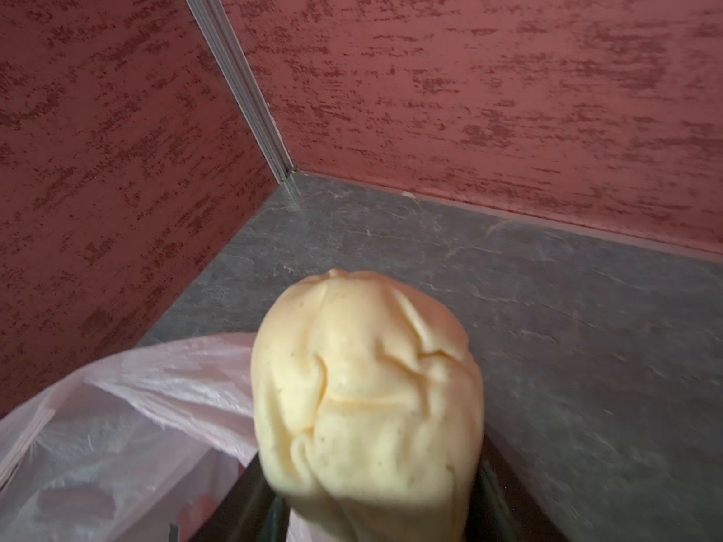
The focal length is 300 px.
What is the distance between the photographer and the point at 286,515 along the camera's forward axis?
0.244 feet

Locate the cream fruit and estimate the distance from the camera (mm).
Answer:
(365,399), 71 mm

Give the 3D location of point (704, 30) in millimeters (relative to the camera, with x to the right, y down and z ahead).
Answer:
(284, -187, 239)

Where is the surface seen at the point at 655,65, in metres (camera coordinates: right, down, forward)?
(0.273, -0.178, 0.269)

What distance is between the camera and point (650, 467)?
26.2 centimetres

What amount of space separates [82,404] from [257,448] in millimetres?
126

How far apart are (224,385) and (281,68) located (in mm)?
486

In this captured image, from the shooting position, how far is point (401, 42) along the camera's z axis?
1.209 feet

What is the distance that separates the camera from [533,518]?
6.5 cm

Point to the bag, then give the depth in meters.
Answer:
(106, 422), 0.216 meters

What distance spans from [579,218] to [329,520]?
1.586ft

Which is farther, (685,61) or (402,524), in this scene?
(685,61)

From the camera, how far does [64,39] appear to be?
365mm

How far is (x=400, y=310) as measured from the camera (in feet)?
0.26

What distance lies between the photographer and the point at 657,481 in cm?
25.6

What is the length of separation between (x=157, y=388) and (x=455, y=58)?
415 mm

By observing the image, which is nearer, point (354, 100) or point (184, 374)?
point (184, 374)

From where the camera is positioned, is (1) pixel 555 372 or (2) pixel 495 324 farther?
(2) pixel 495 324

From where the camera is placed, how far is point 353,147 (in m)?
0.55
